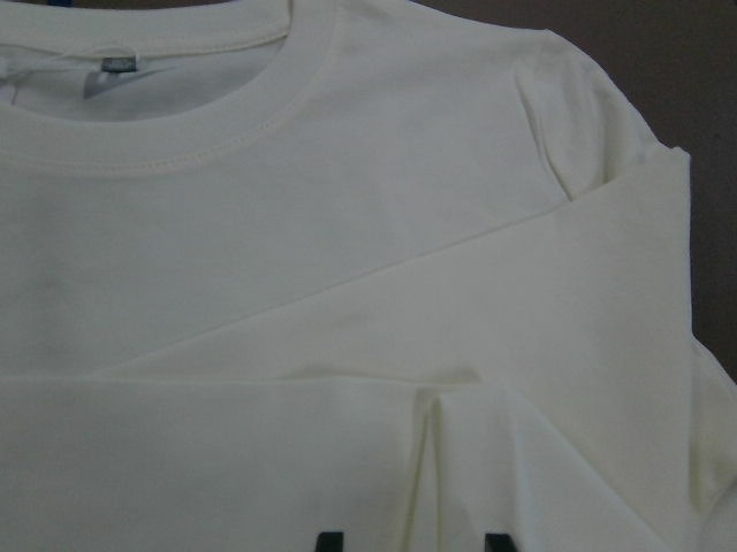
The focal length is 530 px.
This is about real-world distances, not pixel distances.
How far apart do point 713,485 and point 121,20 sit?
1.016 ft

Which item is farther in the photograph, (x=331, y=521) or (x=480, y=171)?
(x=480, y=171)

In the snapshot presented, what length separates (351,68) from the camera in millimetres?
253

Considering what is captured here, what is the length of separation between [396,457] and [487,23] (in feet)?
0.745

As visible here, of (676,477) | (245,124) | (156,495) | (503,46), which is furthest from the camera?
(503,46)

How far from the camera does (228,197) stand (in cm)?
21.5

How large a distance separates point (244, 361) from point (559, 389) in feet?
0.397

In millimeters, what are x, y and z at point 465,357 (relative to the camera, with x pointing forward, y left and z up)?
(208, -37, -32)

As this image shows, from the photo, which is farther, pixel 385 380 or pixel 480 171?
pixel 480 171

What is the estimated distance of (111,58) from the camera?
0.229 m

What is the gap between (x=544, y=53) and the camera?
279mm

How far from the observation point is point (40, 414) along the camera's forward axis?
17.0 centimetres

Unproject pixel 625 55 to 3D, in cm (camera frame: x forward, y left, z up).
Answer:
(29.9, -14.4, 12.3)

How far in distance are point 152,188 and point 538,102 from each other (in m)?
0.186

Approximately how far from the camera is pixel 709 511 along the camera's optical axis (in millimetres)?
197

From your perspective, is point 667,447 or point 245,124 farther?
point 245,124

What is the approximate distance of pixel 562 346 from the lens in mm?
216

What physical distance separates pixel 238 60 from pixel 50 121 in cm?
8.3

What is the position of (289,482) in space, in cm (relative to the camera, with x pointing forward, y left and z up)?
(17.6, 2.6, -6.9)

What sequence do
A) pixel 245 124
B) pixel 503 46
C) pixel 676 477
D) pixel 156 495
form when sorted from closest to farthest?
1. pixel 156 495
2. pixel 676 477
3. pixel 245 124
4. pixel 503 46

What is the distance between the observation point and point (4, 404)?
16.9cm

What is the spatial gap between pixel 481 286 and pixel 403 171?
62 mm

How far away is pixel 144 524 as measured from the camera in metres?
0.163
